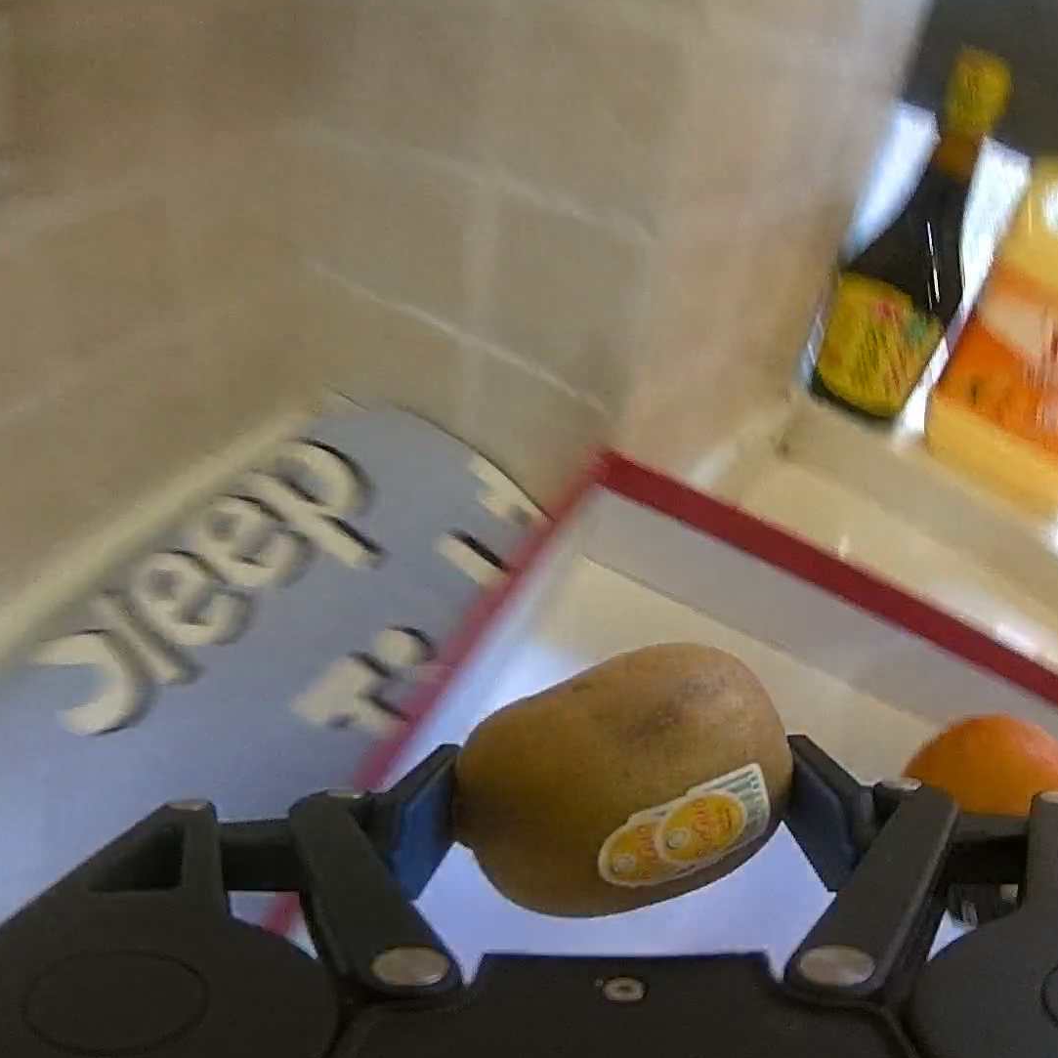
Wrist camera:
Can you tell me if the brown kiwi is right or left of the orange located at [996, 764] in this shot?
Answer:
left
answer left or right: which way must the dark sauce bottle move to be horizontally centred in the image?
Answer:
left
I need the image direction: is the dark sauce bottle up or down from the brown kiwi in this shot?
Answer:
up
